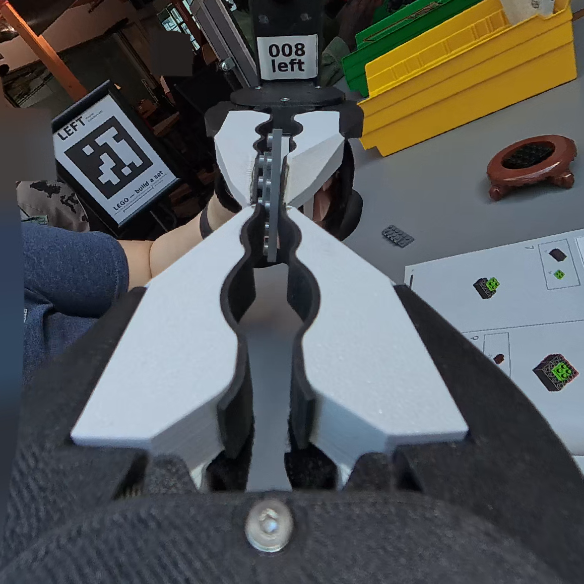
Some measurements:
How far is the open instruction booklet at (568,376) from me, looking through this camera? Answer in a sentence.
Its depth is about 26.4cm.
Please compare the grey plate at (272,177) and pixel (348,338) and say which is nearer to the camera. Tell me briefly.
Looks like pixel (348,338).
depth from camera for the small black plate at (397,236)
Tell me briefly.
47.2cm or so.
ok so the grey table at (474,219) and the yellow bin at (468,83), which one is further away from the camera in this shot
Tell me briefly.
Looks like the yellow bin.
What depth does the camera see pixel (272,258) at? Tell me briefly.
Roughly 14.5cm.
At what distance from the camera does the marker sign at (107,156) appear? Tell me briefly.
Close to 97.7cm.
